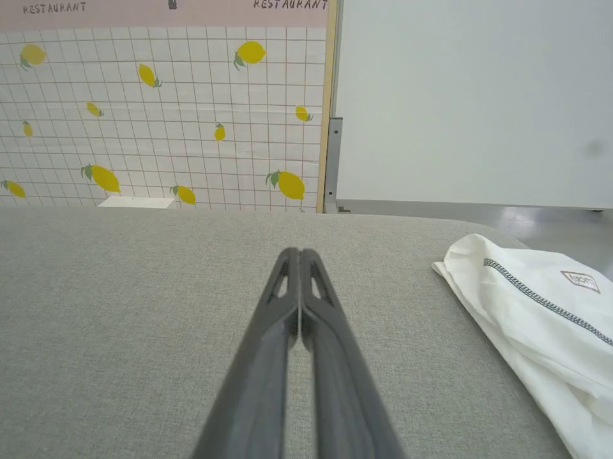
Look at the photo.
pixel of the small label: [581, 281]
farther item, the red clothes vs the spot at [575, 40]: no red clothes in this image
the spot at [113, 431] ↔ the spot at [343, 148] distance: 101.8 cm
